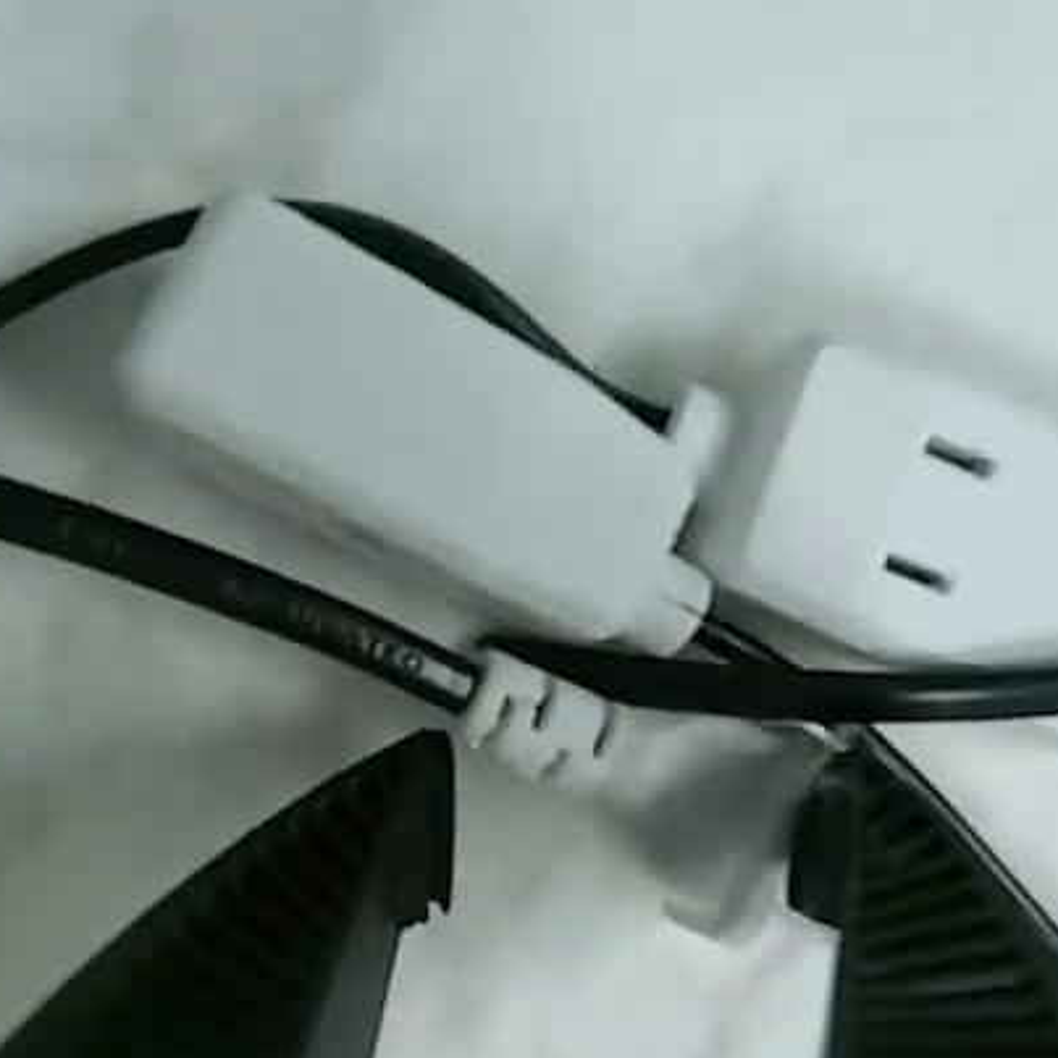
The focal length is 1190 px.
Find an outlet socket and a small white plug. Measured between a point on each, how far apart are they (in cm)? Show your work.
Outlet socket: at (967, 521), depth ≈ 11.5 cm
Small white plug: at (704, 838), depth ≈ 13.5 cm
Difference in the image plane ≈ 4.1 cm
Depth difference = 13.5 - 11.5 = 2.0 cm
Straight-line distance = √(difference in the image plane² + depth difference²) = √(4.1² + 2.0²) = 4.6 cm
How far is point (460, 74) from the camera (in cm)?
13.3
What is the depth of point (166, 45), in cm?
13.2
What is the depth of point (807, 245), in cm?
13.5
